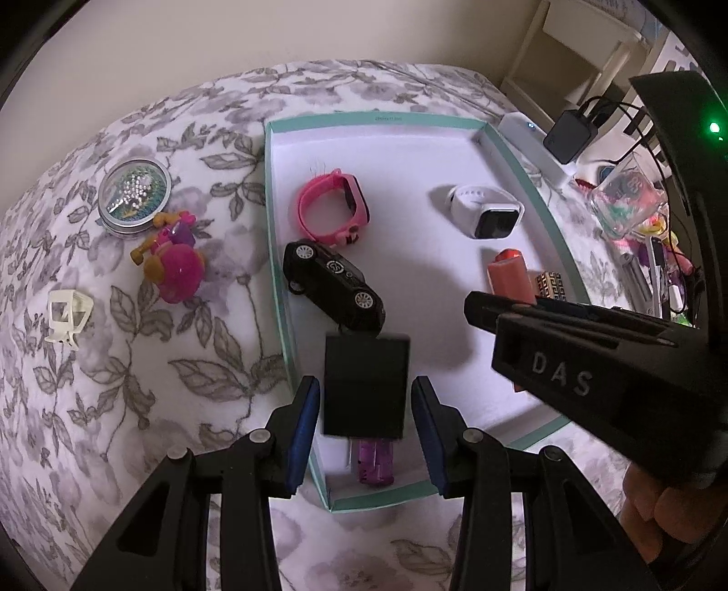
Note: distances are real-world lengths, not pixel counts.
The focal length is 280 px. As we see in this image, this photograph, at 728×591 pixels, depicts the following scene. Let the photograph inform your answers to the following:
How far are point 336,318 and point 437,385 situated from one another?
0.253ft

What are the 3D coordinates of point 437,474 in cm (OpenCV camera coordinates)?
(2.2, 4.8, 7.1)

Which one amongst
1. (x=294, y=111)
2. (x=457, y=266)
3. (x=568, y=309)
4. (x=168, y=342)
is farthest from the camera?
(x=294, y=111)

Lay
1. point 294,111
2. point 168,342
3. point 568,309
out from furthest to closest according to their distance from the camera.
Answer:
point 294,111, point 168,342, point 568,309

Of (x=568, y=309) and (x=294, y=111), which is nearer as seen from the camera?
(x=568, y=309)

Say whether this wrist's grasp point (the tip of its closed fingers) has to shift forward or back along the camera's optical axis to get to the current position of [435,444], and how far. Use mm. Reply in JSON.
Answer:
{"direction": "back", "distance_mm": 53}

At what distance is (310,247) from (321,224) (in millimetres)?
49

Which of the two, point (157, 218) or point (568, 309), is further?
point (157, 218)

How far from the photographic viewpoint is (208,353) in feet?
0.534

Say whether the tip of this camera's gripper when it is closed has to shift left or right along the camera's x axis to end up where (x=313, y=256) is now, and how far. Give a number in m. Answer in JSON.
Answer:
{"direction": "left", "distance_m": 0.027}

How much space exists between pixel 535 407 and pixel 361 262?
0.168 m

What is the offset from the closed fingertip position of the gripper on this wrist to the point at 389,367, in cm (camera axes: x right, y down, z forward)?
(1.2, -0.9, -0.3)

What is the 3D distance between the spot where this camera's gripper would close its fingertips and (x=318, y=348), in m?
0.049

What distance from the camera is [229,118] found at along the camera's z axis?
9.24 inches

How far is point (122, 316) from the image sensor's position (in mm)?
160

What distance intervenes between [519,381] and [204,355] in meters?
0.176

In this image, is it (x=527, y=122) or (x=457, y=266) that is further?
(x=527, y=122)

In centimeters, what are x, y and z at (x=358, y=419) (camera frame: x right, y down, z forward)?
(-0.2, 5.0, 12.4)

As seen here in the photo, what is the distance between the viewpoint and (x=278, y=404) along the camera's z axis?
15.8 centimetres

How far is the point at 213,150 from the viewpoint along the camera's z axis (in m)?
0.217

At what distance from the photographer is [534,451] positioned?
0.162 metres

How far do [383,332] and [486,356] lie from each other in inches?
2.95

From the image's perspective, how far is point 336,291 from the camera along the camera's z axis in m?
0.151

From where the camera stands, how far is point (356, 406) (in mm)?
124

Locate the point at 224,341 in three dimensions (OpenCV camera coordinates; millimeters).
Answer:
(-91, 19, 166)

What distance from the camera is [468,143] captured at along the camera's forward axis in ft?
0.827

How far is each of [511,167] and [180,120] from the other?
0.388 metres
